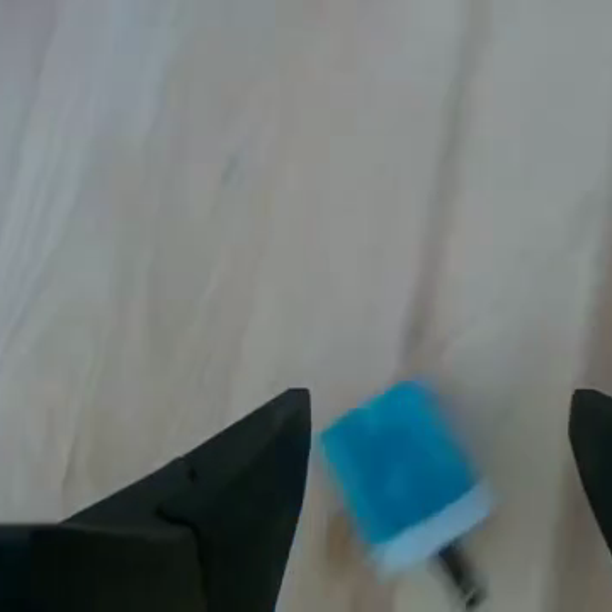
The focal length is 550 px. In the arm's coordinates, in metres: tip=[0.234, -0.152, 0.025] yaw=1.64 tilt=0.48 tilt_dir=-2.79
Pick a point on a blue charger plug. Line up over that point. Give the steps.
Blue charger plug: at (402, 471)
Where the gripper would land: (442, 404)
Error right in the picture ≈ -0.008 m
Error up in the picture ≈ -0.013 m
Picture right, in the arm's axes = (cos(yaw), sin(yaw)) = (cos(1.64), sin(1.64)) = (-0.069, 0.998)
Picture up, in the arm's axes = (-sin(yaw), cos(yaw)) = (-0.998, -0.069)
Move = error right × picture right + error up × picture up = -0.008 × (-0.069, 0.998) + (-0.013) × (-0.998, -0.069) = (0.014, -0.007) m
Target = tip + move = (0.234, -0.152) + (0.014, -0.007) = (0.248, -0.159) m
Distance to move = √(0.014² + (-0.007)²) = 0.016 m
Lined up already (within 0.02 m)? 0.016 < 0.02, so yes
